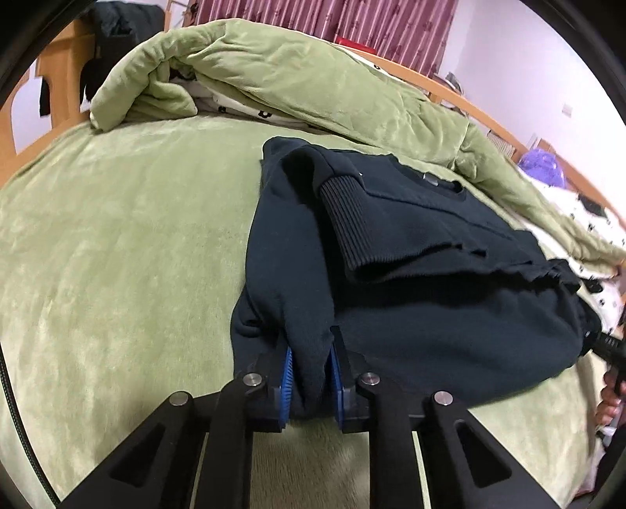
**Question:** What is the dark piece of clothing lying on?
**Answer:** A green plush cover

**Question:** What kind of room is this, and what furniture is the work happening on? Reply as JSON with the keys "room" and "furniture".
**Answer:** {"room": "bedroom", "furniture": "bed"}

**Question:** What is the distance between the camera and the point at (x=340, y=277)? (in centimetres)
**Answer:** 14.5

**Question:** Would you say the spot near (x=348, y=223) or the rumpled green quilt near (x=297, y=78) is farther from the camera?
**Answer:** rumpled green quilt

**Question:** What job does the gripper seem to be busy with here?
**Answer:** Folding a garment

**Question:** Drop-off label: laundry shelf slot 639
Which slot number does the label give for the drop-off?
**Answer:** The label gives slot 639.

